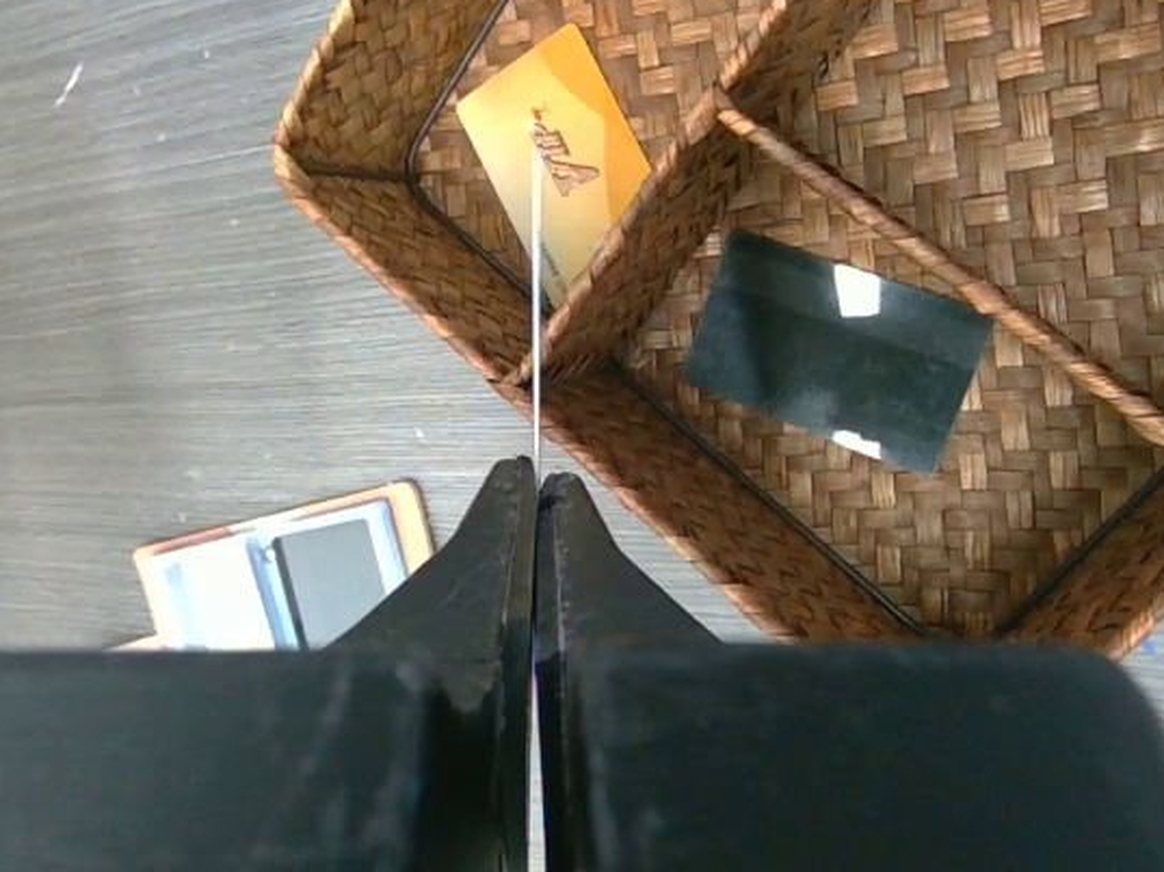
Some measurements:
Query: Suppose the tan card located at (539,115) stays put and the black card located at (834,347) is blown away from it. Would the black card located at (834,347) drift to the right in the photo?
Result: yes
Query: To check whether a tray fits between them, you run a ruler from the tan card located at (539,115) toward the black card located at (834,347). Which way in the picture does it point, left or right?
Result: right
